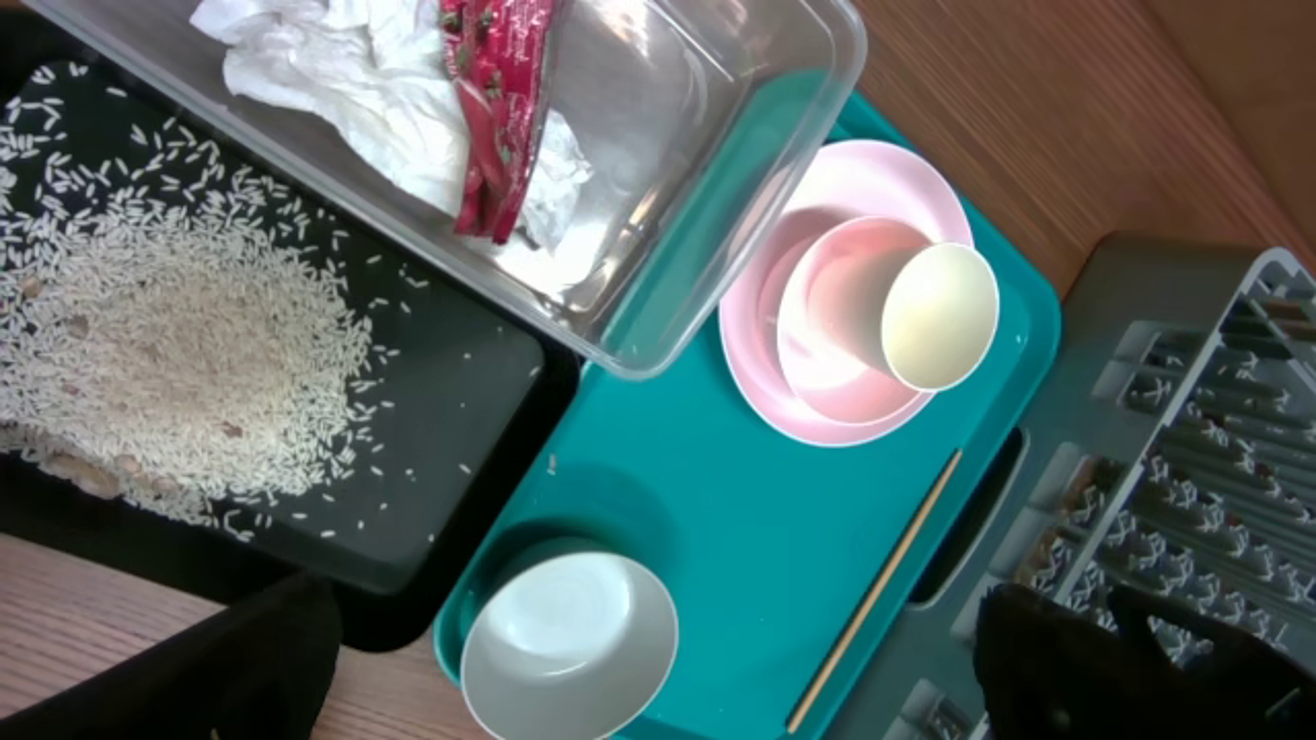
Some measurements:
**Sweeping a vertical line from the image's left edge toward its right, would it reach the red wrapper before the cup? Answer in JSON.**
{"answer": "yes"}

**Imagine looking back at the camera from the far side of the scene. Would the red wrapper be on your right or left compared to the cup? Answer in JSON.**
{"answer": "right"}

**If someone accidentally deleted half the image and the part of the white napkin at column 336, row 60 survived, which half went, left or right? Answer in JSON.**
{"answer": "right"}

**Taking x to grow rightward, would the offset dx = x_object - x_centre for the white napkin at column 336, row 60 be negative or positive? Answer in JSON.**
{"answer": "negative"}

